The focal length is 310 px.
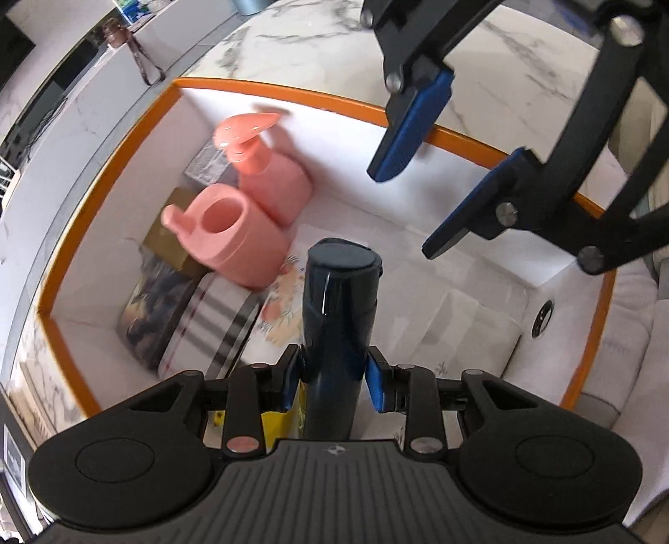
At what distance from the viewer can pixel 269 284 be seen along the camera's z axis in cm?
21.5

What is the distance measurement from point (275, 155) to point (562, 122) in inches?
10.42

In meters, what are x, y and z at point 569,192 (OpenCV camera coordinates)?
(0.063, -0.023, 0.065)

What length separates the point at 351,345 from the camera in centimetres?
11.2

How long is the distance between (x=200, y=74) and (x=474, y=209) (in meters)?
0.447

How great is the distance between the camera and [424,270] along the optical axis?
20.3 centimetres

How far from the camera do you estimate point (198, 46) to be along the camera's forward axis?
112.7cm

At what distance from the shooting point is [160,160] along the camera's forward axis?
0.212 meters

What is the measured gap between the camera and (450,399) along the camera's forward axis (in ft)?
0.287

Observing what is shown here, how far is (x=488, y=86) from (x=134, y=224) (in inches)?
13.79

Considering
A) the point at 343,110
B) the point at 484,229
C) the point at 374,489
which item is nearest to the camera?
the point at 374,489

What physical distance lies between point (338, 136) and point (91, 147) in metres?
1.575

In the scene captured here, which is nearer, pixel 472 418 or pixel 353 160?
pixel 472 418

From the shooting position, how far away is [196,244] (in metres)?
0.179

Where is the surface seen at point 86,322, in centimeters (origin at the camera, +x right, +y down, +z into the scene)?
(-20.7, 3.5, 19.5)

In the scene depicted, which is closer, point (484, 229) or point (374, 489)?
point (374, 489)

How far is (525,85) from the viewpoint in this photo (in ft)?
0.753

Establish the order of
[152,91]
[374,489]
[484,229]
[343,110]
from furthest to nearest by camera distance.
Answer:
[152,91] → [343,110] → [484,229] → [374,489]

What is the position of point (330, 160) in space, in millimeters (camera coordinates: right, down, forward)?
(-5, -78, 196)

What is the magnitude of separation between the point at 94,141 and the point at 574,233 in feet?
5.576

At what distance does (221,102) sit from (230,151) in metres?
0.054

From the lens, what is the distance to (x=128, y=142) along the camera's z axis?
0.180 metres
